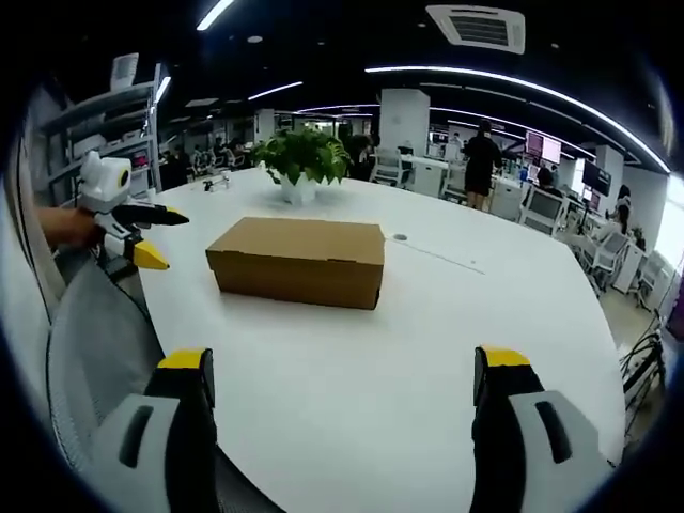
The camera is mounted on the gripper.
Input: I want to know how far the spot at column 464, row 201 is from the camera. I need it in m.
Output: 2.755 m.
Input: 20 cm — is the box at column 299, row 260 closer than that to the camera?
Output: No.
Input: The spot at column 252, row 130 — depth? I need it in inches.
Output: 220.9 in.
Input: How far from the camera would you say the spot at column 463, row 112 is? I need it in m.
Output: 4.570 m.
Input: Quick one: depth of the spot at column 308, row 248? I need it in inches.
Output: 13.9 in.
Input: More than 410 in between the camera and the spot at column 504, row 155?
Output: No.
